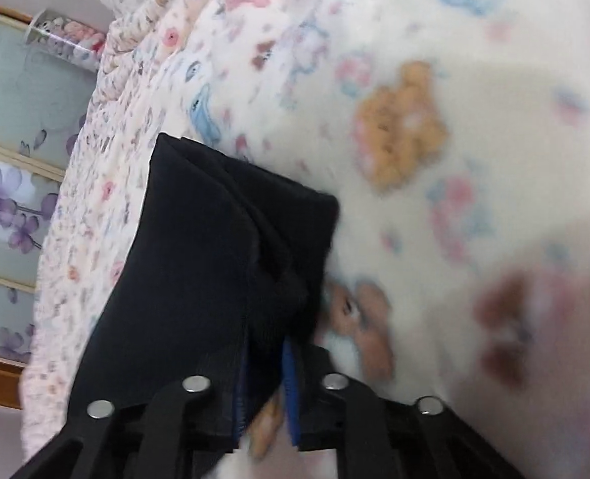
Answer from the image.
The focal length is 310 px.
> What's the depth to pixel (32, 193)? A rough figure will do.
About 1.46 m from the camera.
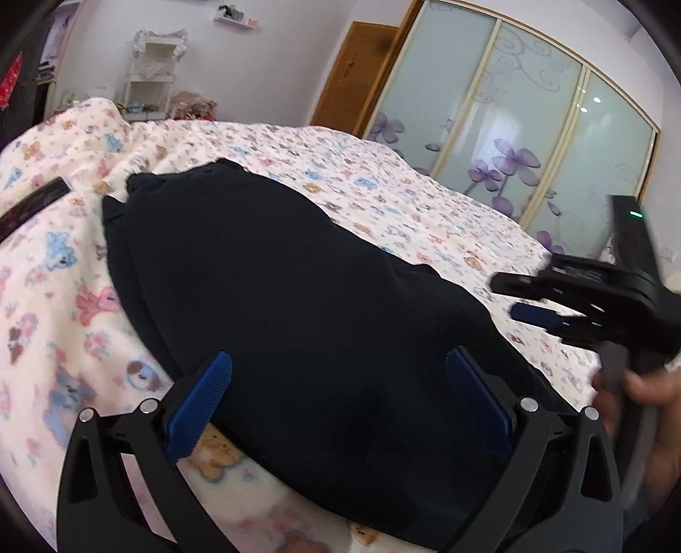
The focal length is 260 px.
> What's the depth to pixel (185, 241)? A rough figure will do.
About 0.16 m from the camera.
